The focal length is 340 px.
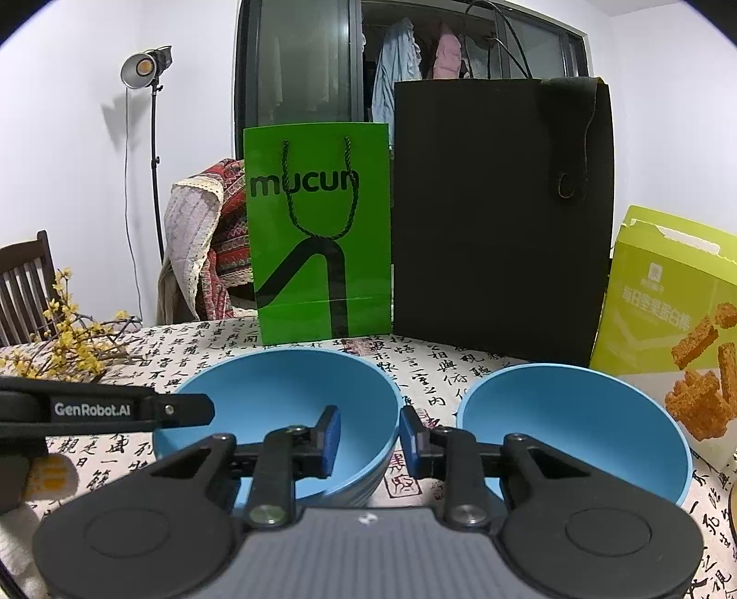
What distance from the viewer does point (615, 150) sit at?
1.861m

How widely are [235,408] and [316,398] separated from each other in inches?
2.09

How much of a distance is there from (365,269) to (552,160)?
0.861 ft

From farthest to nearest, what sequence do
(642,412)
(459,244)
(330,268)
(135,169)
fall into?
(135,169) > (330,268) > (459,244) > (642,412)

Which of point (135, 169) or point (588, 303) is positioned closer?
point (588, 303)

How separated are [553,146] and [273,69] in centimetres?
191.9

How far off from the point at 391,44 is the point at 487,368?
2.739 metres

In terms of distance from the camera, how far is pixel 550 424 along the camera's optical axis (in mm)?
229

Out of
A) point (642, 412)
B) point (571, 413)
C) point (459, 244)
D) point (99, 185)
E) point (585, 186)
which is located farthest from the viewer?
point (99, 185)

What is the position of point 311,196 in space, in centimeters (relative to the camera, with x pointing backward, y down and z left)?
(-37.8, -16.0, 7.0)

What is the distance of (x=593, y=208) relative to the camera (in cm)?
28.7

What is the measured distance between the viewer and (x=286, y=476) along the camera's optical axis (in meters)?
0.070

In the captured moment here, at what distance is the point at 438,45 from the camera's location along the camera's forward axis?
1.901 m

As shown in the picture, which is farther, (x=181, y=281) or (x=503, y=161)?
(x=181, y=281)

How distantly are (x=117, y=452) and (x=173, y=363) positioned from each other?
0.573 ft

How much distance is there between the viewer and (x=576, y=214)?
0.986 ft

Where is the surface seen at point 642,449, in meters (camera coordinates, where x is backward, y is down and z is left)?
(-0.170, 0.081, -0.188)

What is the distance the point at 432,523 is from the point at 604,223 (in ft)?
1.193

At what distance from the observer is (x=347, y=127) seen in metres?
0.357

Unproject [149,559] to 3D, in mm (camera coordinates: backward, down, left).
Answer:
(-37, 36, 35)

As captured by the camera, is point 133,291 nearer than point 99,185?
No

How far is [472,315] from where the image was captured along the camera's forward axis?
40.3 cm

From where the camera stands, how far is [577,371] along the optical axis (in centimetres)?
22.1
